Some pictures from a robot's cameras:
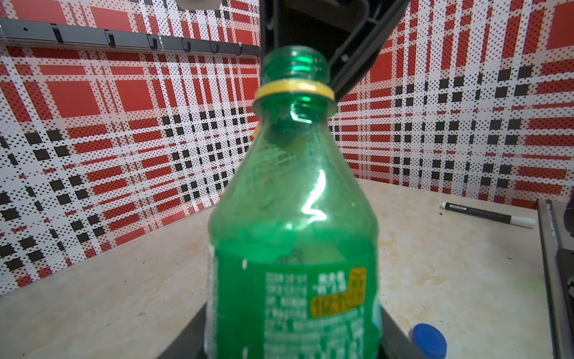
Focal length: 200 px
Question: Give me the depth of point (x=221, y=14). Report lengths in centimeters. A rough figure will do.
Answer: 63 cm

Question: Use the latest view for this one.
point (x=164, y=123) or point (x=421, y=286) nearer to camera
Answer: point (x=421, y=286)

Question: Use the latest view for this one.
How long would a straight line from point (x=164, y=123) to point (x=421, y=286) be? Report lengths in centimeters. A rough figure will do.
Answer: 70 cm

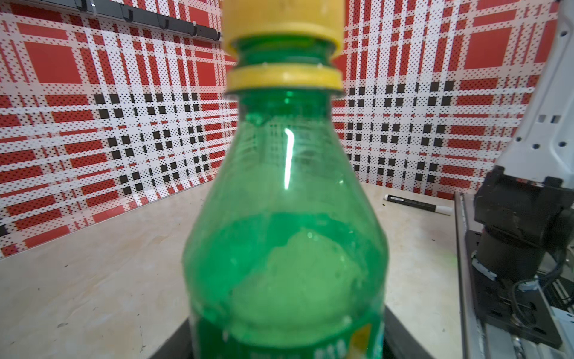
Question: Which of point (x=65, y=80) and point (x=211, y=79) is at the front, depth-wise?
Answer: point (x=65, y=80)

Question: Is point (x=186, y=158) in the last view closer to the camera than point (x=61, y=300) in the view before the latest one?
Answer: no

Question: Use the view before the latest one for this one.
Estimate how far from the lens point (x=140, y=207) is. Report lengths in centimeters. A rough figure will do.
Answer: 59 cm

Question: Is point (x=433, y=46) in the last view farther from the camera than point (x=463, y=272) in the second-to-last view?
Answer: yes

